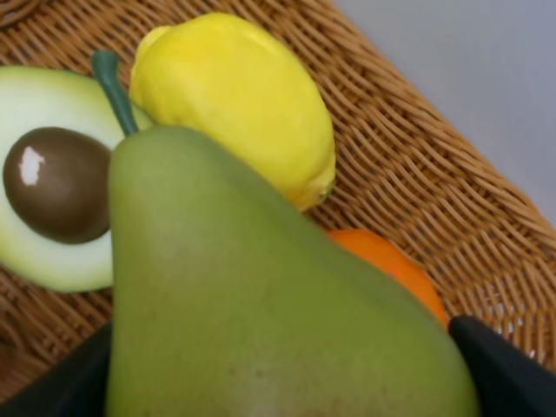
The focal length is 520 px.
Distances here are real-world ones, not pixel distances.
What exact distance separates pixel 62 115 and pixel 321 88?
0.343 feet

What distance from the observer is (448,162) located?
214mm

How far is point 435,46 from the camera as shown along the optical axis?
206 millimetres

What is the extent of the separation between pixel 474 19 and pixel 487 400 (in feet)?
0.467

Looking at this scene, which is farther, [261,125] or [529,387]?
[261,125]

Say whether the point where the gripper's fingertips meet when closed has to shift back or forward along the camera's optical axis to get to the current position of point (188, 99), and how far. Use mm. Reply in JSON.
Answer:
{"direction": "forward", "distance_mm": 50}

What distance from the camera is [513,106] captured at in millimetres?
205

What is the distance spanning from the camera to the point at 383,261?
183mm

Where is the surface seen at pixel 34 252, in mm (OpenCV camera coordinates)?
(-75, 13, 162)

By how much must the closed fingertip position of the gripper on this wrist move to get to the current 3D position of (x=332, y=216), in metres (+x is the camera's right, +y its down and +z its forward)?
(0.021, -0.028, 0.121)

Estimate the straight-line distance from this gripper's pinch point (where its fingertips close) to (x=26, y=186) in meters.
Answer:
0.091

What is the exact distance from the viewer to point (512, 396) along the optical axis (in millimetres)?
101

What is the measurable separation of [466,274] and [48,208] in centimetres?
17.8

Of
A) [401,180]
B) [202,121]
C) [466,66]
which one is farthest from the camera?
[401,180]

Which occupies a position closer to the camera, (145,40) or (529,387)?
(529,387)

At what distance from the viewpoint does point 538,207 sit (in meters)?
0.228

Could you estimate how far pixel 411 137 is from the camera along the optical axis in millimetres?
216

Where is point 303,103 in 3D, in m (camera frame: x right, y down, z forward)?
(0.009, -0.038, 0.183)

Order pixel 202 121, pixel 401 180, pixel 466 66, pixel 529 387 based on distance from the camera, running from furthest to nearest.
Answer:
pixel 401 180 → pixel 466 66 → pixel 202 121 → pixel 529 387

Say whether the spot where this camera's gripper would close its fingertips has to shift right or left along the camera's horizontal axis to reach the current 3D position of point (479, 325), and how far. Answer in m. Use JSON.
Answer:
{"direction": "right", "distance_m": 0.040}

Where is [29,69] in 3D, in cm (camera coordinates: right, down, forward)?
(-7.8, -4.4, 16.5)

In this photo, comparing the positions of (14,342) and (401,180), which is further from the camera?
(401,180)

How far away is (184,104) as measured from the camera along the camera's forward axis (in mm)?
170

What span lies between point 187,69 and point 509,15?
11.4 cm

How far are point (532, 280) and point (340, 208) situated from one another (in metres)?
0.086

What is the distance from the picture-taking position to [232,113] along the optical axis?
0.170m

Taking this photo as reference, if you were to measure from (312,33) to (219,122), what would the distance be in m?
0.067
